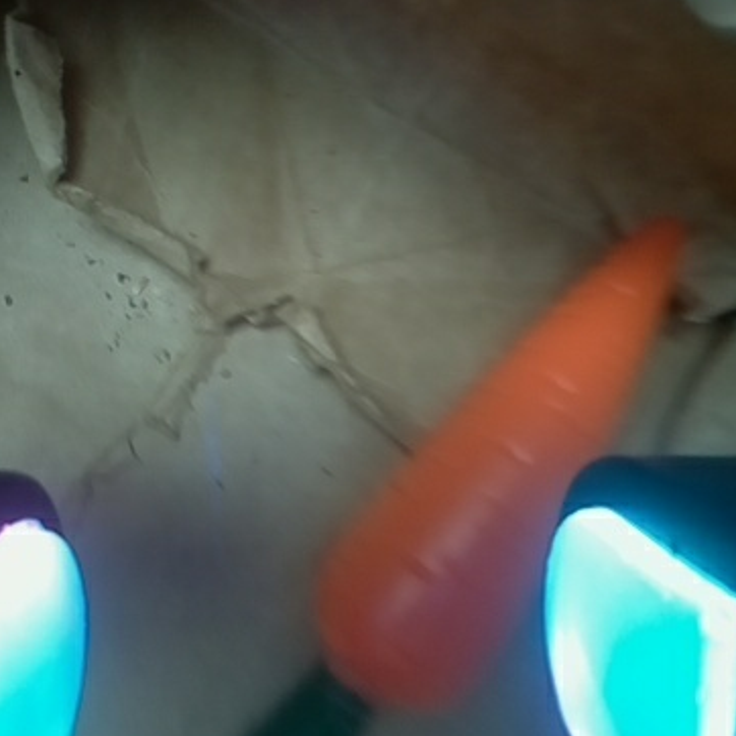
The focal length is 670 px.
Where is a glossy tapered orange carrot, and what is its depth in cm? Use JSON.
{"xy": [425, 588], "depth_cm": 9.8}
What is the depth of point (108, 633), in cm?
11.3
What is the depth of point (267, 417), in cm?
12.5
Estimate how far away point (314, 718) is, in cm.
11.4
